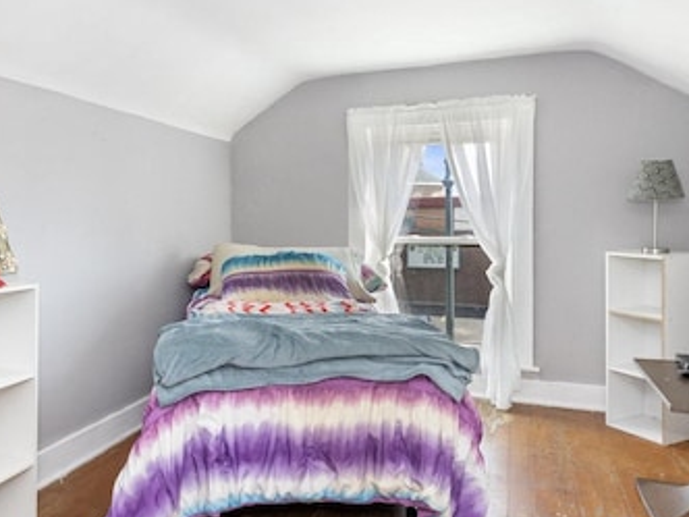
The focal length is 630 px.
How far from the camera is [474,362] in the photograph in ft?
8.53

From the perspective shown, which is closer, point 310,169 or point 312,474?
point 312,474

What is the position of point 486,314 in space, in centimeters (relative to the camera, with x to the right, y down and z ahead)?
(94, 37, 457)

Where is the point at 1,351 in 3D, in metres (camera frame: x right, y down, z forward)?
(-1.31, 0.36, 2.23)

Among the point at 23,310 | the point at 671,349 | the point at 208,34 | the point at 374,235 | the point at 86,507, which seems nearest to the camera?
the point at 23,310

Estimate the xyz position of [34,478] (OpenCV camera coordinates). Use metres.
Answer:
(-1.17, 0.83, 2.25)

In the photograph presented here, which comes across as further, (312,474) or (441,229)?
(441,229)

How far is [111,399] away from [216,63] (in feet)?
6.81

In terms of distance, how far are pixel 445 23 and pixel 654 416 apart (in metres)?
2.67

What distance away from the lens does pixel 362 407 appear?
2.42 meters

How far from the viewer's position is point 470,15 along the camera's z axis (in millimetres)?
3430

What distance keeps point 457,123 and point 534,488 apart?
240cm

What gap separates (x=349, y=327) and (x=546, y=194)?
229 cm

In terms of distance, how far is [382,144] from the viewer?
15.1ft

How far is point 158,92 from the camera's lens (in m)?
3.55

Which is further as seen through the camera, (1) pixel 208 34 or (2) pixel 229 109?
(2) pixel 229 109

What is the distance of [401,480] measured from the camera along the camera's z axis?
95.1 inches

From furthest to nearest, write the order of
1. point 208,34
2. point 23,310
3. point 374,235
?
point 374,235
point 208,34
point 23,310

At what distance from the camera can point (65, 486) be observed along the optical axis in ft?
9.35

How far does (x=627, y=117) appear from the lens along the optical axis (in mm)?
4293

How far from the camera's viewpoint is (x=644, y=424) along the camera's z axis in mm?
4124

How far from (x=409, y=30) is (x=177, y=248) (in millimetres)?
1979

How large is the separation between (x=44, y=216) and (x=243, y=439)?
1.42 meters
